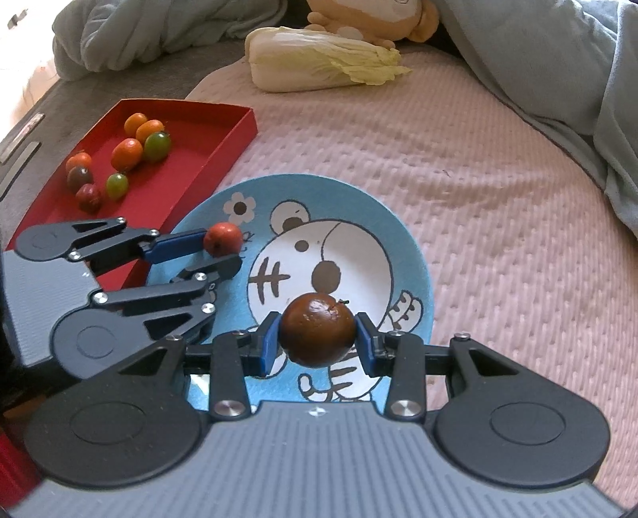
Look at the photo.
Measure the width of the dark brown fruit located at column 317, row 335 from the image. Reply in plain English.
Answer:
Edge to edge, the dark brown fruit located at column 317, row 335 spans 0.035 m.
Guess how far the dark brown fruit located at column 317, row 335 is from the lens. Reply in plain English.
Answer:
The dark brown fruit located at column 317, row 335 appears at a camera distance of 0.124 m.
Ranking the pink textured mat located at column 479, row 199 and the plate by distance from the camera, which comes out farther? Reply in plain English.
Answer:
Between the pink textured mat and the plate, the greater distance from the camera belongs to the pink textured mat.
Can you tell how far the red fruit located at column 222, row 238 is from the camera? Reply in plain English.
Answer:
In this image, the depth of the red fruit located at column 222, row 238 is roughly 0.204 m.
